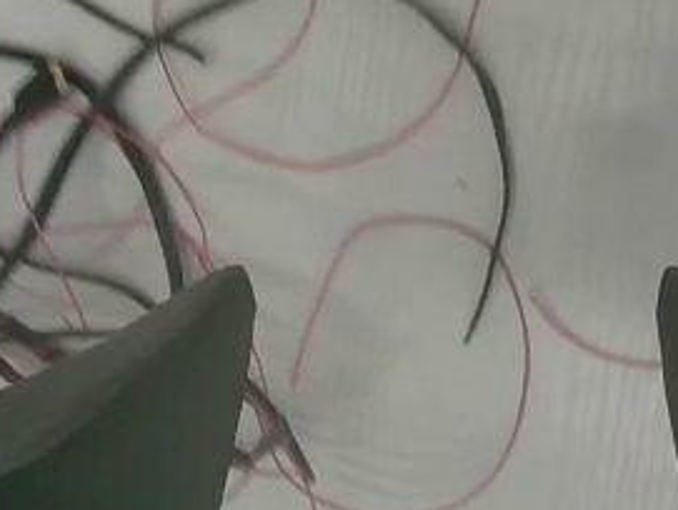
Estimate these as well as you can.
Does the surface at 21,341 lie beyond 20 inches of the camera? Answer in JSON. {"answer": false}
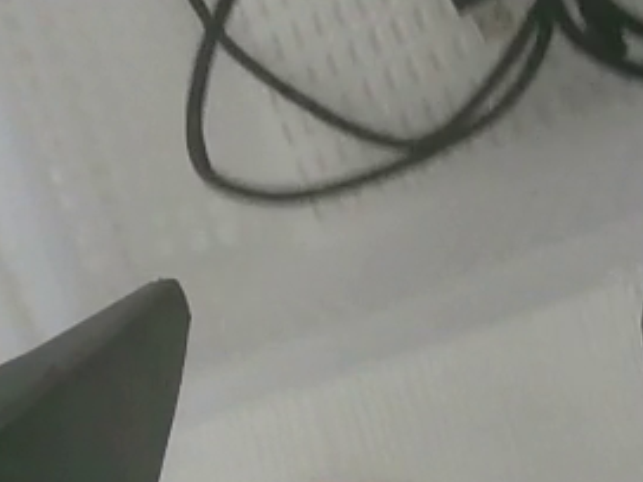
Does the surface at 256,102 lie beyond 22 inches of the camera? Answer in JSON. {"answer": false}
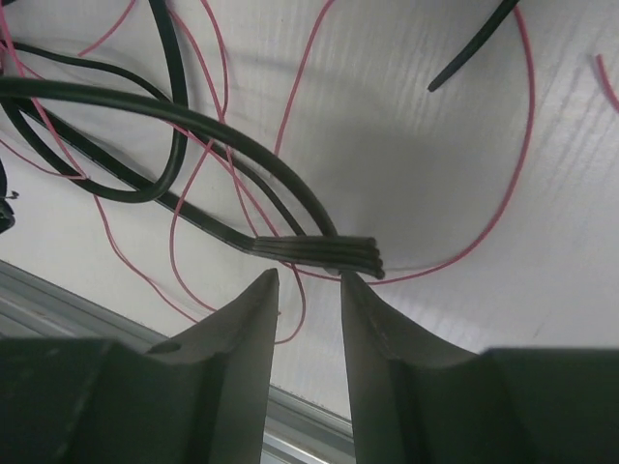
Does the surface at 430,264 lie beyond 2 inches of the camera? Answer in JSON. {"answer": true}
